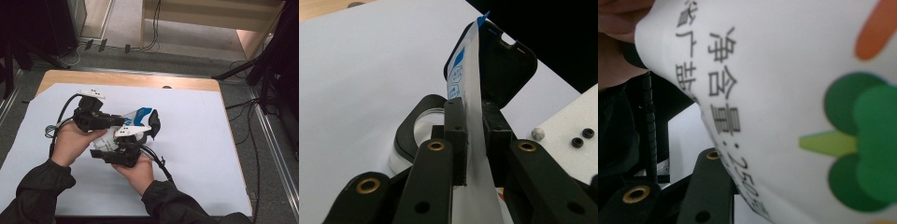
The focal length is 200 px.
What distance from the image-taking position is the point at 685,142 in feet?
1.070

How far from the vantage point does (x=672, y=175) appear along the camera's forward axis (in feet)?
0.944

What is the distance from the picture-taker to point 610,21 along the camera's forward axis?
0.103 m

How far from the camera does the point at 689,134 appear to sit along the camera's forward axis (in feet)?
1.097

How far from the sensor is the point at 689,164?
283mm

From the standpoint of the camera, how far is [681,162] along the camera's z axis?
0.298 m

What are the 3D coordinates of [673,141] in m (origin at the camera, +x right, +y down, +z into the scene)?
(-0.124, 0.049, 0.348)

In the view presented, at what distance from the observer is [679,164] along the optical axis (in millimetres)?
296

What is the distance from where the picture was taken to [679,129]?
1.190 ft

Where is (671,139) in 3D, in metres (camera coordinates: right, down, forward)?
(-0.129, 0.047, 0.353)

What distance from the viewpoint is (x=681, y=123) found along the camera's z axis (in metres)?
0.374
